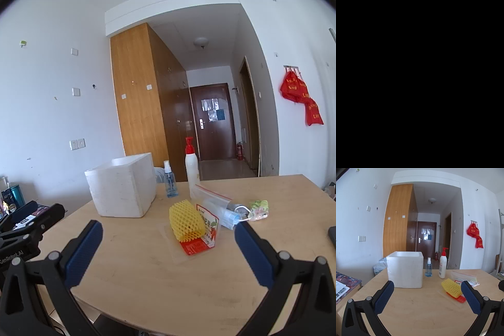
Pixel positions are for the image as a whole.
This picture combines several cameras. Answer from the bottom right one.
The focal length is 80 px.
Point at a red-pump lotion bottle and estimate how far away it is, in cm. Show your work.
Location: (442, 263)
Edge pixels: (441, 278), (444, 247)
Span in pixels = √((444 - 441)² + (278 - 247)²) = 31 px
Physical span ≈ 20.1 cm
Depth = focal length × physical span / span in pixels = 80 × 20.1 / 31 = 51.9 cm
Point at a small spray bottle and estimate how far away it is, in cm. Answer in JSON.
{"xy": [428, 267], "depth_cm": 52.2}
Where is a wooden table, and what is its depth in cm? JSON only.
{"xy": [421, 310], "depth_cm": 23.9}
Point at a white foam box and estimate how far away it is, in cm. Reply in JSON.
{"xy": [405, 269], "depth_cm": 34.8}
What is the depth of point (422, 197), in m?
2.169
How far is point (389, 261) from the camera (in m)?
0.335
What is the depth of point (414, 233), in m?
3.099
